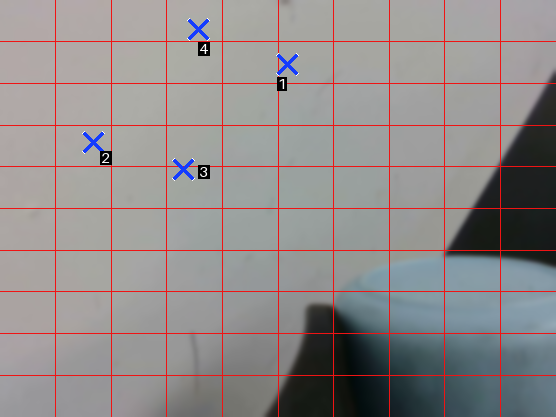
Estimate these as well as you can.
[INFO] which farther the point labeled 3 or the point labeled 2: point labeled 3
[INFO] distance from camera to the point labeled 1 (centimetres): 23.7
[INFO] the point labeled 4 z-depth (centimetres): 20.2
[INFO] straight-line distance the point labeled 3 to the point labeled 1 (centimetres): 7.0
